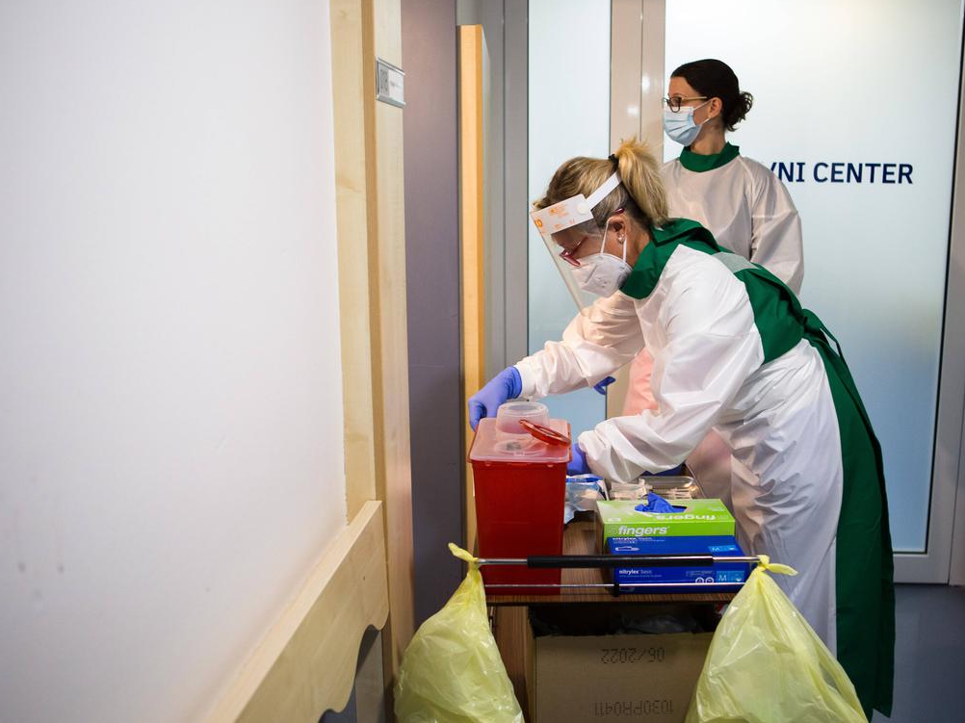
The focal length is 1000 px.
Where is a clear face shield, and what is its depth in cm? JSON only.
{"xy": [564, 222], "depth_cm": 195.0}
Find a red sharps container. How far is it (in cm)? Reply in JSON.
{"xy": [521, 491], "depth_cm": 161.6}
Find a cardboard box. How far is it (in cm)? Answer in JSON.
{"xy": [662, 522], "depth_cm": 163.4}
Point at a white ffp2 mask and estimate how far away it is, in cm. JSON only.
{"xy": [602, 271], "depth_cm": 201.2}
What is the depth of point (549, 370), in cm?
232.3
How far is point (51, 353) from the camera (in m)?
0.894
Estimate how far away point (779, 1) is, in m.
2.995
